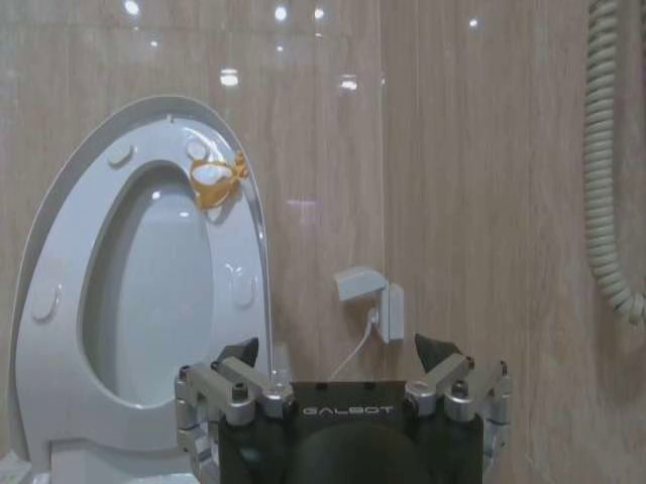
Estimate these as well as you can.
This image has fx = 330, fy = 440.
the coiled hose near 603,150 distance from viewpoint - 26 centimeters
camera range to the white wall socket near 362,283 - 78 centimeters
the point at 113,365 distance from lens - 53 centimeters
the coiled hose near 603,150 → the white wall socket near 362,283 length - 55 centimeters
